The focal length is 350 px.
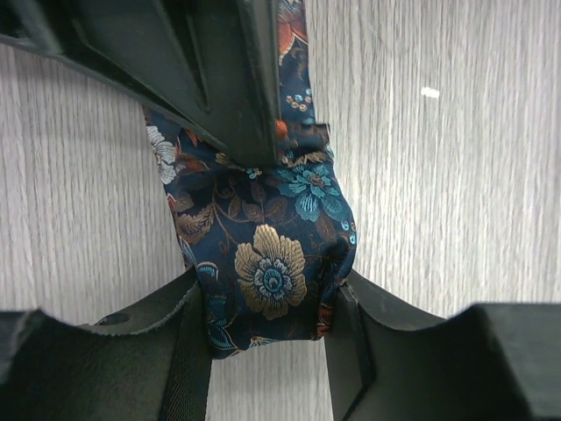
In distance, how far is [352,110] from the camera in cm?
16.0

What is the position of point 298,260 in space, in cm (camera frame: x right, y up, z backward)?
(0.5, -1.5, -11.0)

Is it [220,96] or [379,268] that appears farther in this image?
[379,268]

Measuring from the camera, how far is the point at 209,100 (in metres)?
0.105

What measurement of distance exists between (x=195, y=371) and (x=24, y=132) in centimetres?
13.6

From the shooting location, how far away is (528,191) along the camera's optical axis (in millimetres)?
167

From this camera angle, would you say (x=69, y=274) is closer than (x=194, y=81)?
No

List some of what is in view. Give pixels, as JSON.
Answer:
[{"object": "tie", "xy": [267, 206]}]

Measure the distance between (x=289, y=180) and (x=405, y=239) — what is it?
8.0 cm

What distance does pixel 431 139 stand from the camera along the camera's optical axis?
0.534ft

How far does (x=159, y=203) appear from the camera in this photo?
15.9 cm

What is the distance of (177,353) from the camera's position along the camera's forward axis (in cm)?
7.7

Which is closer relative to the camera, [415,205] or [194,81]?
[194,81]

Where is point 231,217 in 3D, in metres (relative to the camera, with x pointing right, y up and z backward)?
(-0.016, -0.001, -0.111)

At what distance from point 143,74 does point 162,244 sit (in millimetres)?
82

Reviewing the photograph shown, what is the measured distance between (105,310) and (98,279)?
0.015m

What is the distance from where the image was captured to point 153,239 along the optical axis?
160 millimetres

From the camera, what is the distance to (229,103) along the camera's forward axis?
105 mm
